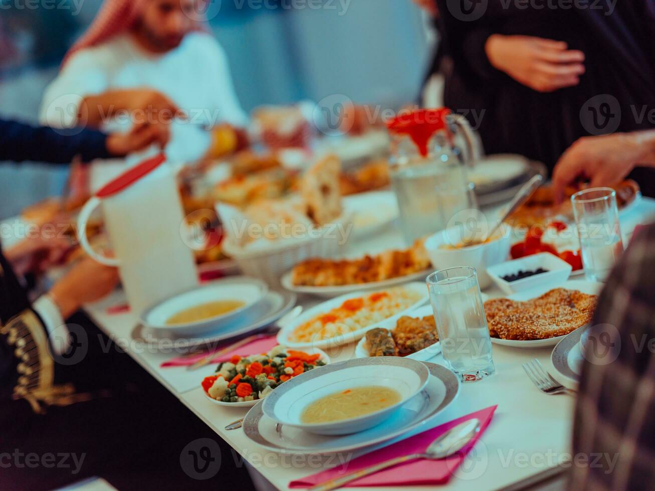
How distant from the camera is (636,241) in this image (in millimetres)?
517

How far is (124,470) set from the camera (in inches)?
55.2

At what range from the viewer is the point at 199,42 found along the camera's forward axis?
15.0 feet

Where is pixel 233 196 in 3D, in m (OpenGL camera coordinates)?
(-0.36, 0.19, -2.61)

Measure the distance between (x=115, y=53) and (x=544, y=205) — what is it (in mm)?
3022

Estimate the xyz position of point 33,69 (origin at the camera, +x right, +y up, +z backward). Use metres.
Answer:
(-2.69, 1.61, -6.14)

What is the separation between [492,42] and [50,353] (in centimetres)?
149

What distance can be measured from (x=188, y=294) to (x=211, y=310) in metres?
0.11

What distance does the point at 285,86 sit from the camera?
809cm

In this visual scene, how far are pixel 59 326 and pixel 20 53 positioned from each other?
17.0 feet

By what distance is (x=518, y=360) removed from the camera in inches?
41.1

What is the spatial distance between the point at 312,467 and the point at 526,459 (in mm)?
270

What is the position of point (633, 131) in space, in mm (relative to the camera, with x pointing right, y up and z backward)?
(914, 342, -2004)

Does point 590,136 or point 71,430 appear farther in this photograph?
point 590,136

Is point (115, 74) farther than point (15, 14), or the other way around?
point (15, 14)

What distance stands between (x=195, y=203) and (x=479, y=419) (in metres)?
1.95

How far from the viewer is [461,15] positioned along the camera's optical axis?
212 cm

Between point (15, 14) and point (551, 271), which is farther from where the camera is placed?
point (15, 14)

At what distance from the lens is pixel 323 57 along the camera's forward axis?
7.66 metres

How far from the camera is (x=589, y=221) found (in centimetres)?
124

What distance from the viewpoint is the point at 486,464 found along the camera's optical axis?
2.59ft

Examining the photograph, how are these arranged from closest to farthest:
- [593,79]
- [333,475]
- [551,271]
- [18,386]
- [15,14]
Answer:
[333,475], [551,271], [18,386], [593,79], [15,14]

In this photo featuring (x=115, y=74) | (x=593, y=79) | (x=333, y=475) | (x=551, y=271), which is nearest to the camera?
(x=333, y=475)
